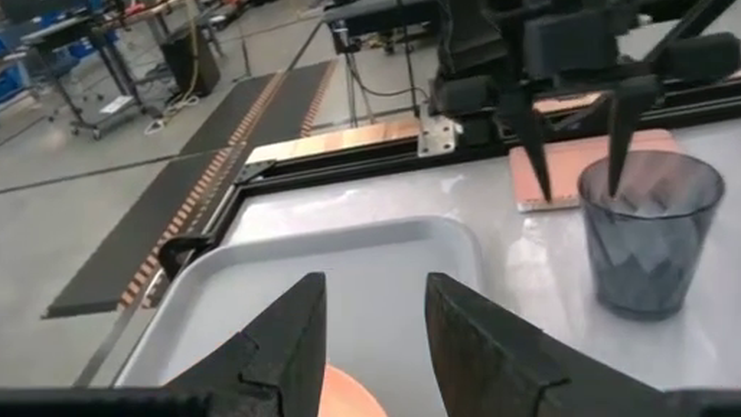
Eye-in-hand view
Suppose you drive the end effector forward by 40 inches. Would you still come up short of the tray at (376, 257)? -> no
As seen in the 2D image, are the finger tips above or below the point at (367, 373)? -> above
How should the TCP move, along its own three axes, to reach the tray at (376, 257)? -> 1.5 inches to the right, 7.3 inches down, 15.9 inches forward
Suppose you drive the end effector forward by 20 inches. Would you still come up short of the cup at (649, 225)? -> no
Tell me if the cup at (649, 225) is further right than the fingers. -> yes
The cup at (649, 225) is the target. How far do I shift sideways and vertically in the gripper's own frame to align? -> 8.4 inches to the right, 2.7 inches down
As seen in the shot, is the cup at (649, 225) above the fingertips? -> yes
